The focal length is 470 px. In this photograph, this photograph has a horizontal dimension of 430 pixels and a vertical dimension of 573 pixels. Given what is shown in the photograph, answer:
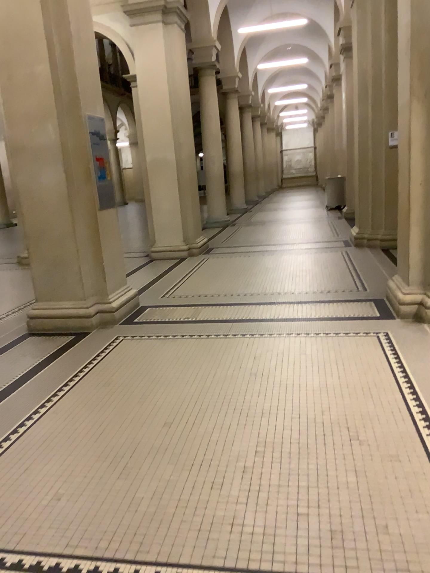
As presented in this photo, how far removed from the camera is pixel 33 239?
15.4 ft

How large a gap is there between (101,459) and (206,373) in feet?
3.78

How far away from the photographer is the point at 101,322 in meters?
4.82

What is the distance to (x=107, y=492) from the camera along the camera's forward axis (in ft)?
7.23

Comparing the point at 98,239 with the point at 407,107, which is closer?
the point at 407,107

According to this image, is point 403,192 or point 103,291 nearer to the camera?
point 403,192

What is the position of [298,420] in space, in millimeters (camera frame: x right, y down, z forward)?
(475, 797, 2689)

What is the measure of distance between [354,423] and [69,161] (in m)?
3.49

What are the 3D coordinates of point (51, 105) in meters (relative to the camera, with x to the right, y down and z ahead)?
(-1.51, -1.63, 4.41)

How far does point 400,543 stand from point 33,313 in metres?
3.92

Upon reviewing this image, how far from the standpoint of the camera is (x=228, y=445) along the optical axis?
2510 millimetres

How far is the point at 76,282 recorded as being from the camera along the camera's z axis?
15.9 ft

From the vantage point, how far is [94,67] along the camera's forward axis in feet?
15.1

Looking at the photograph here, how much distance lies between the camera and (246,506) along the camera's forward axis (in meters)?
2.05

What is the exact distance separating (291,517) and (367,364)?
5.31 ft

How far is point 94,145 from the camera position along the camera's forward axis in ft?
15.3

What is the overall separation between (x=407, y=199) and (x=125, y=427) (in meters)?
3.11

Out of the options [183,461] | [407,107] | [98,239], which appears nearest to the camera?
[183,461]

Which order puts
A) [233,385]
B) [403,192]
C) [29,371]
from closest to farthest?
1. [233,385]
2. [29,371]
3. [403,192]

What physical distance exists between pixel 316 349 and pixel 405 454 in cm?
146

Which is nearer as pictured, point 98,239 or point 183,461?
point 183,461

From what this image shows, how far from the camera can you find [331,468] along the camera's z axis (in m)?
2.25

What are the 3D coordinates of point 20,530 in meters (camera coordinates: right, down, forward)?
(-0.82, 1.06, 2.02)
